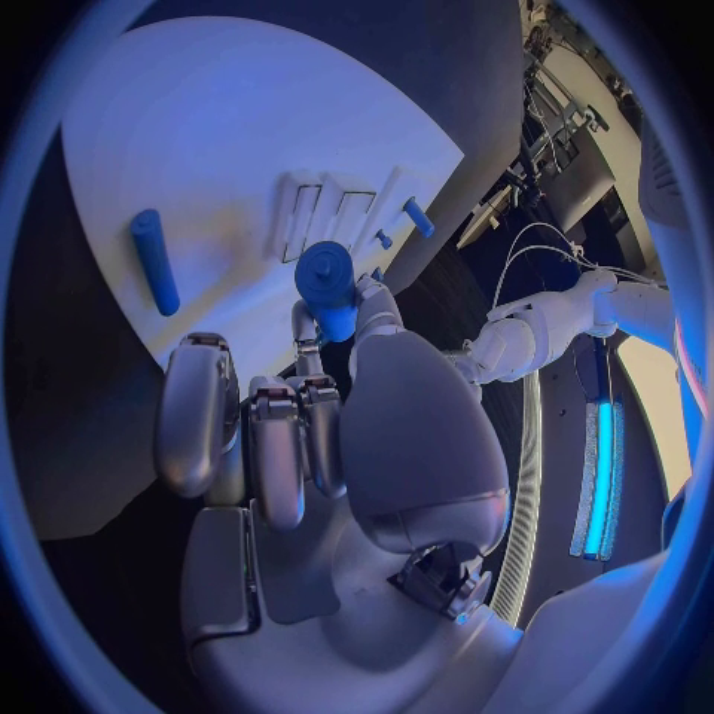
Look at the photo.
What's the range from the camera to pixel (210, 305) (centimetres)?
roughly 12.8 cm
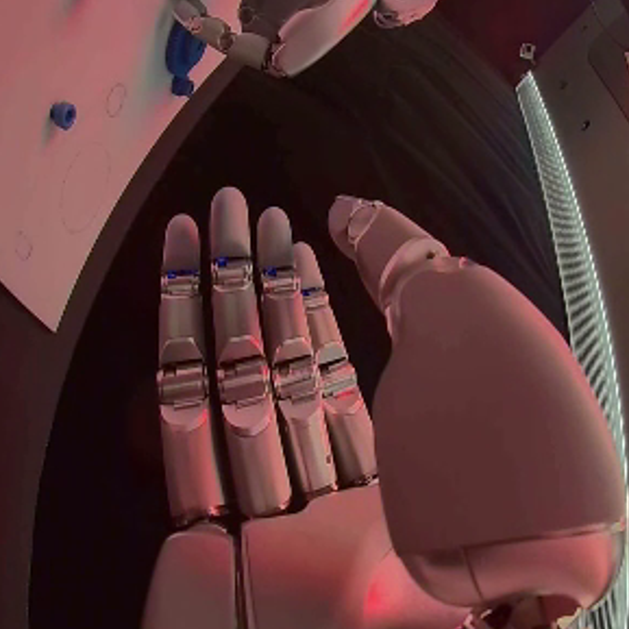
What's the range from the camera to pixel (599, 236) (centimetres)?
roughly 138.2 cm
